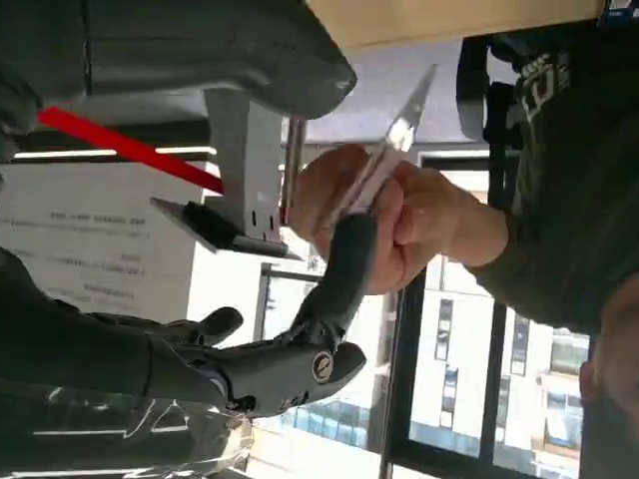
Query: farther from camera: pixel column 262, row 303 or pixel column 409, row 459?
Result: pixel column 262, row 303
Query: What distance separates pixel column 166, row 113 from the camera? A rough figure will do.
Result: ~10 feet
Query: What's the additional depth of pixel column 379, row 334 compared with pixel column 504, row 164? A rough figure will do.
Result: ~7 feet
Query: How far off is pixel column 262, row 303 from pixel column 504, row 164? A rough figure will do.
Result: ~9 feet
